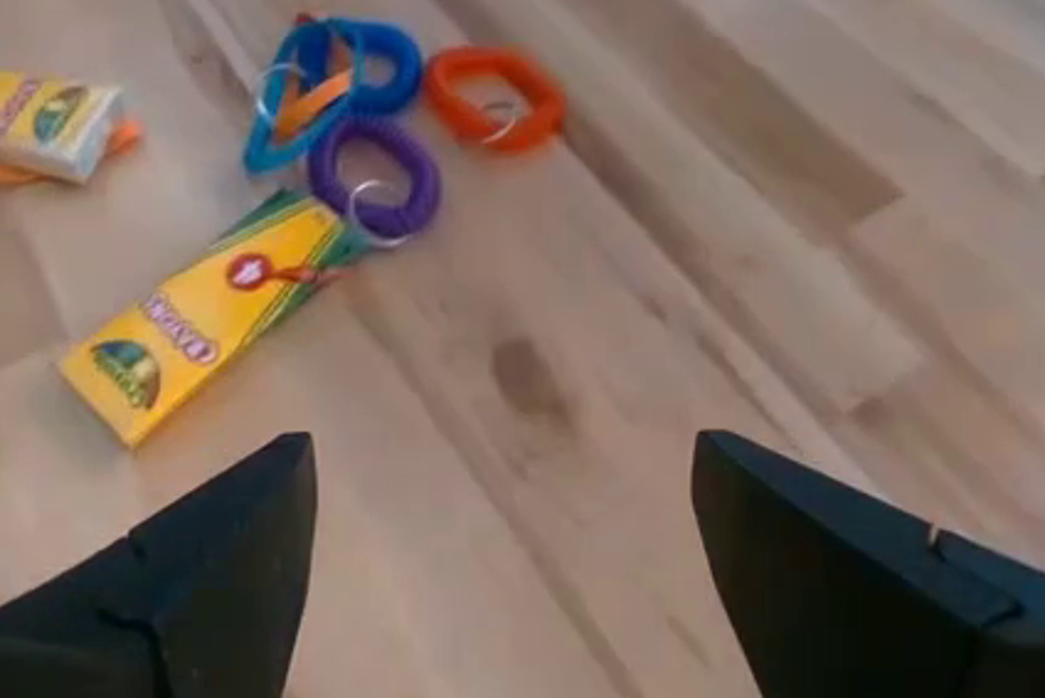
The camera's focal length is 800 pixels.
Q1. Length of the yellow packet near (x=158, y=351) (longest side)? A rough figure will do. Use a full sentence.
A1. The estimate for the length of the yellow packet near (x=158, y=351) is 4 inches.

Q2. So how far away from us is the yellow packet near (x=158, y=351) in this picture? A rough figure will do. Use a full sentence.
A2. The yellow packet near (x=158, y=351) lies at roughly 9 inches from the camera.

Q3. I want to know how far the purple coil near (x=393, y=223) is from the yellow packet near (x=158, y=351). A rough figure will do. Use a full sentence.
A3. The distance separating the purple coil near (x=393, y=223) and the yellow packet near (x=158, y=351) is roughly 3 inches.

